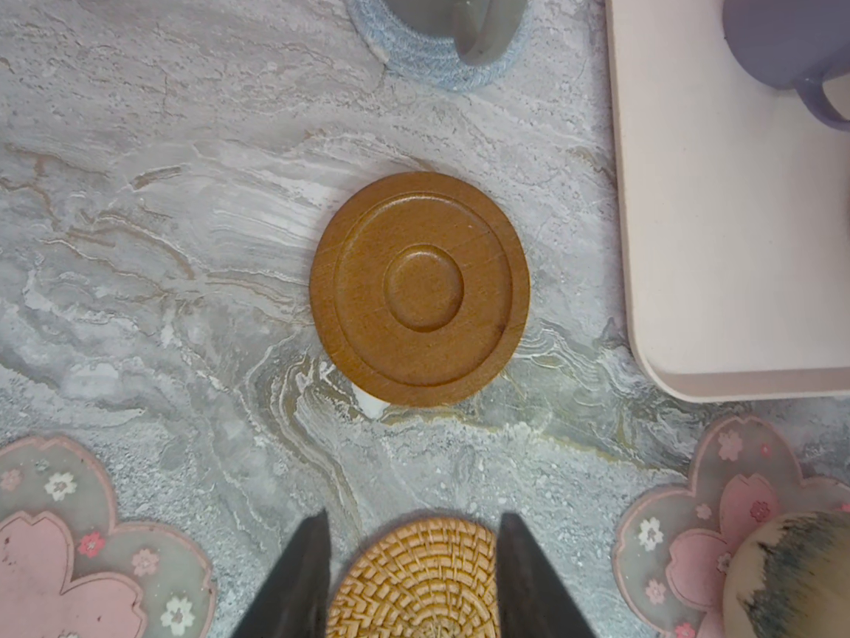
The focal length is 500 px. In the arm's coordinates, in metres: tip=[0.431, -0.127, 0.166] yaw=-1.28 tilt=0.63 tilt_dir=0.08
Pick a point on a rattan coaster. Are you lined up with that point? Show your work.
Rattan coaster: pixel (412, 619)
Where the gripper would land, going straight down: (361, 416)
Offset right in the picture ≈ 0.025 m
Offset up in the picture ≈ -0.086 m
Picture right, in the arm's axes = (cos(yaw), sin(yaw)) = (cos(-1.28), sin(-1.28)) = (0.287, -0.958)
Picture up, in the arm's axes = (-sin(yaw), cos(yaw)) = (0.958, 0.287)
Move = offset right * picture right + offset up * picture up = 0.025 * (0.287, -0.958) + (-0.086) * (0.958, 0.287) = (-0.075, -0.049) m
Goal = tip + move = (0.431, -0.127) + (-0.075, -0.049) = (0.356, -0.176) m
Length of the move = sqrt((-0.075)^2 + (-0.049)^2) = 0.090 m
Lined up (within 0.02 m)? 0.090 >= 0.02, so no
